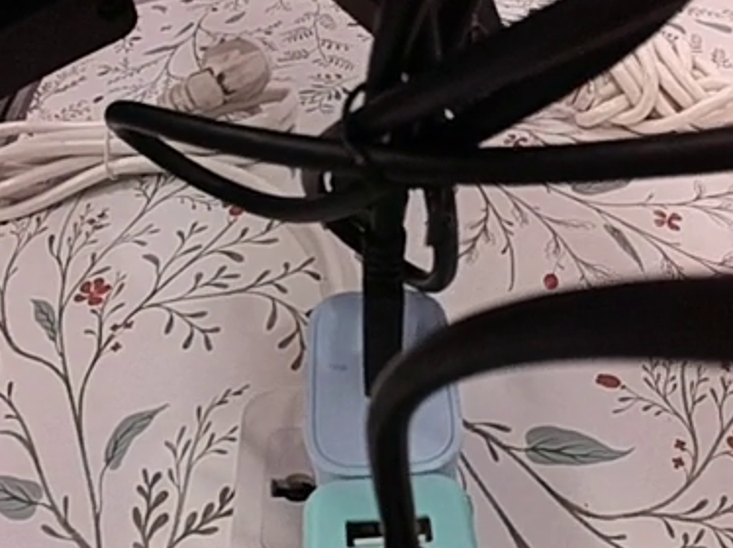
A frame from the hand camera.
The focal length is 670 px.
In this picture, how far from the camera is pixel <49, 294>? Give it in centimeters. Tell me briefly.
Pixel <49, 294> is at a depth of 25.4 centimeters.
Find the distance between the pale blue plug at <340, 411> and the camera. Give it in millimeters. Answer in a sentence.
Relative to the camera, the pale blue plug at <340, 411> sits at a depth of 111 millimeters.
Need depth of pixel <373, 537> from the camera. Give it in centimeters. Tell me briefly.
In camera coordinates, pixel <373, 537> has a depth of 9.2 centimeters.
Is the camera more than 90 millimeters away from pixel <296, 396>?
yes
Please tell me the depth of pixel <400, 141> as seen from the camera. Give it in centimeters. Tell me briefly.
The range from the camera to pixel <400, 141> is 7.5 centimeters.
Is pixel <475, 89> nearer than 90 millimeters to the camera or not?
yes
